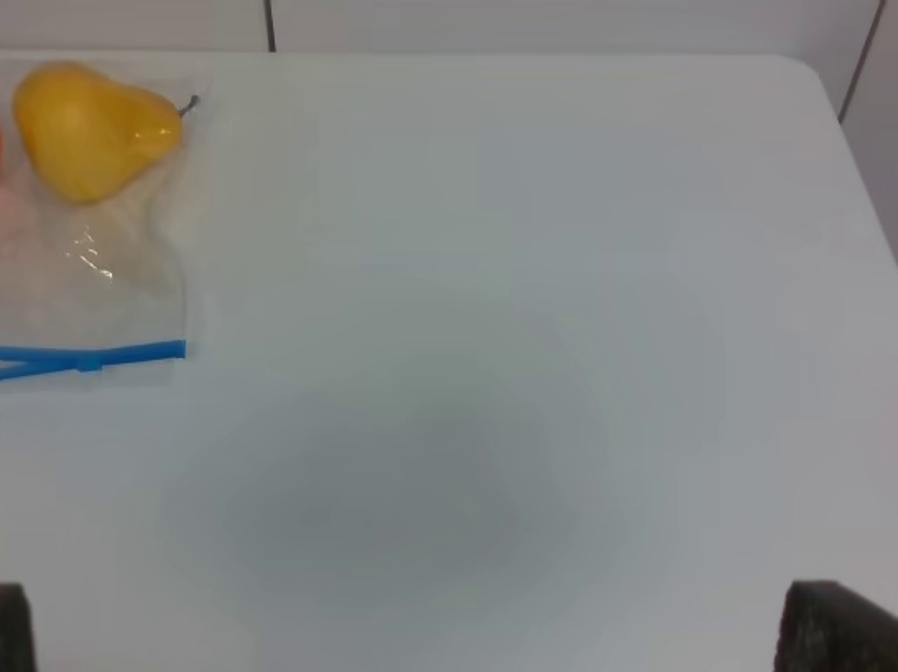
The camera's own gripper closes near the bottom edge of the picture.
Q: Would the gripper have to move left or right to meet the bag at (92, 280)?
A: Compared with the jaws, the bag at (92, 280) is off to the left.
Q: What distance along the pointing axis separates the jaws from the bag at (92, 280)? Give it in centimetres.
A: Counting only the direction the gripper points, the bag at (92, 280) is ahead of the jaw tips by 41.6 centimetres.
